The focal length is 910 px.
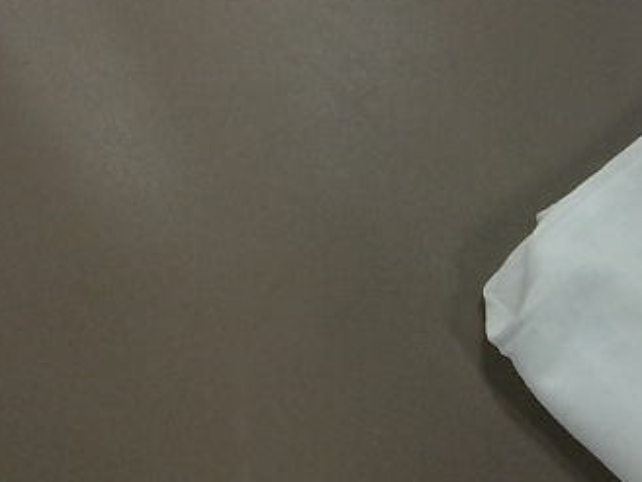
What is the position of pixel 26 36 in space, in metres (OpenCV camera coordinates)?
(-0.111, -0.077, 0.334)

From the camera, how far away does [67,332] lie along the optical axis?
285 mm

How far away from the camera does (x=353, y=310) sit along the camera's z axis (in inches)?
11.63

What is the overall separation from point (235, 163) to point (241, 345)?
0.219 ft

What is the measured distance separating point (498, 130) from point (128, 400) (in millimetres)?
160

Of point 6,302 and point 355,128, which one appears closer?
point 6,302

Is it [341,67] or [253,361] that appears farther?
[341,67]

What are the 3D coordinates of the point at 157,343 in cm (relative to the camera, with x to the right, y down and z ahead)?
(-5.1, 3.2, 28.6)

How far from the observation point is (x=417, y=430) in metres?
0.280

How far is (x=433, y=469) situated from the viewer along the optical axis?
0.903ft

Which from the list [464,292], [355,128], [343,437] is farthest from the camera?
[355,128]

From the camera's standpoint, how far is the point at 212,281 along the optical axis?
296 mm

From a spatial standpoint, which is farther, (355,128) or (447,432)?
(355,128)

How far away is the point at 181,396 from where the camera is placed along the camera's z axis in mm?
279

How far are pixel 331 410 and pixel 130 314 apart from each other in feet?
0.230

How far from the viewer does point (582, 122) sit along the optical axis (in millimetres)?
335

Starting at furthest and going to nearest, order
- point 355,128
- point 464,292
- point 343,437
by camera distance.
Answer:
point 355,128 > point 464,292 > point 343,437

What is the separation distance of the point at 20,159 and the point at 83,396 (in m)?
0.088

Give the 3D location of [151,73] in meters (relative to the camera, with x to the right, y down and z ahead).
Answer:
(-0.063, -0.062, 0.331)

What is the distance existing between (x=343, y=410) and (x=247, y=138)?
0.102m

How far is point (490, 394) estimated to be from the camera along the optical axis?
28.7 centimetres

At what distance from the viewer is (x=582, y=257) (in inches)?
12.03
